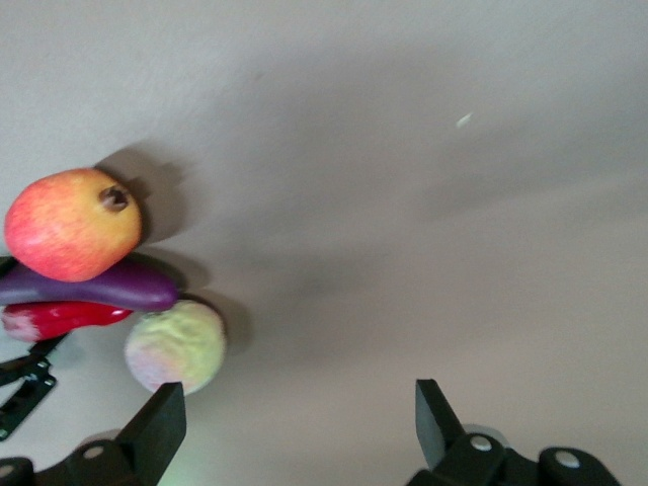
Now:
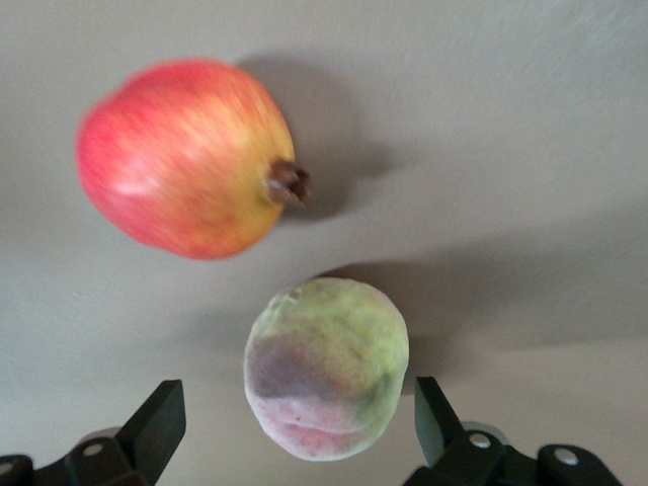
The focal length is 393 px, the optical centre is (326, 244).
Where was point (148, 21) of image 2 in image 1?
[36, 159]
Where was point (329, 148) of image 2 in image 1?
[158, 229]
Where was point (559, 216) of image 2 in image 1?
[280, 263]
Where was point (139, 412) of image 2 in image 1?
on the gripper
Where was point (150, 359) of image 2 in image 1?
[85, 344]
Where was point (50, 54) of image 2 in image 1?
out of view
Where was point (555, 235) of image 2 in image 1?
[281, 272]
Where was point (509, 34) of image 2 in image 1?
[232, 179]
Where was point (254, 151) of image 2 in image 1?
[99, 260]
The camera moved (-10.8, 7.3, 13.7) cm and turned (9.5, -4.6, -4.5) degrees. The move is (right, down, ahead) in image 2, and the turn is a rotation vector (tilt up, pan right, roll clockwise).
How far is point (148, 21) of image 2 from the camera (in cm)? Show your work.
In image 1: (36, 159)
Lens distortion: small
Without the rotation = (36, 159) rotated by (-9.5, 4.6, 4.5) degrees = (93, 209)
Disparity in y = 209 - 21 = 188 px
Pixels from centre = 209 - 244 = -35 px
Depth = (focal length * move down - pixels from centre * move ahead) / disparity = (393 * 7.3 - (-35) * 13.7) / 188 = (2868.9 - (-479.5)) / 188 = 3348.4 / 188 = 17.8 cm
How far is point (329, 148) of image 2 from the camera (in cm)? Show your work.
In image 1: (158, 229)
Lens distortion: small
Without the rotation = (158, 229) rotated by (-9.5, 4.6, 4.5) degrees = (193, 282)
Disparity in x = 193 - 329 = -136 px
Pixels from centre = 193 - 326 = -133 px
Depth = (focal length * move right - pixels from centre * move ahead) / disparity = (393 * (-10.8) - (-133) * 13.7) / (-136) = (-4244.4 - (-1822.1)) / (-136) = -2422.3 / (-136) = 17.8 cm
